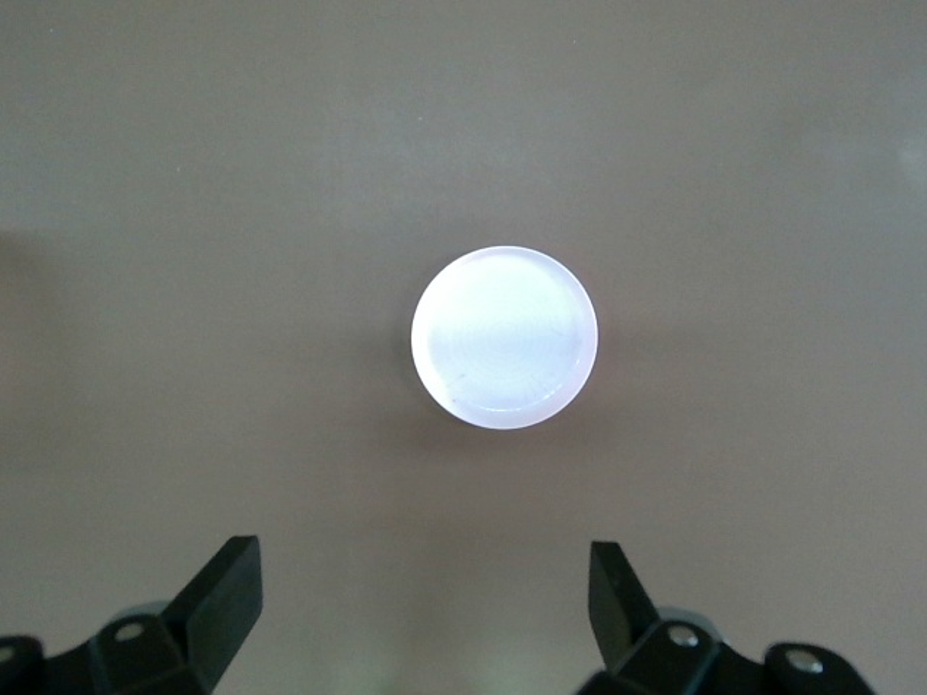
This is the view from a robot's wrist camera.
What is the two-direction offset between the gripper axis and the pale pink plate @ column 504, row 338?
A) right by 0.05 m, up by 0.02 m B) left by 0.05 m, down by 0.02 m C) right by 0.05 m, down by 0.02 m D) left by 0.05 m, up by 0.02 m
A) right by 0.05 m, up by 0.02 m
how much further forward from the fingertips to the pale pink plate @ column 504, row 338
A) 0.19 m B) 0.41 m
B) 0.41 m
